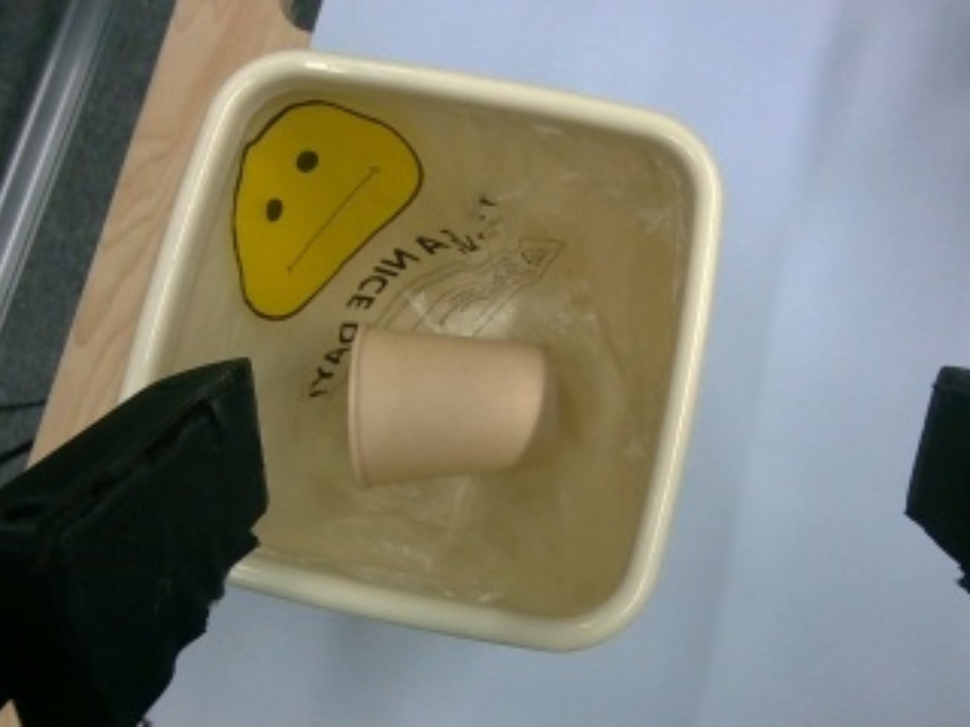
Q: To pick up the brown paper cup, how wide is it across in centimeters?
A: about 5.6 cm
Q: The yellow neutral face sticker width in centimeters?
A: about 6.8 cm
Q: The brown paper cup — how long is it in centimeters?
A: about 8.2 cm
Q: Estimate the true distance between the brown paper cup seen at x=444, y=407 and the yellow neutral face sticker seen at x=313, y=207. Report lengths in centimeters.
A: about 9.0 cm
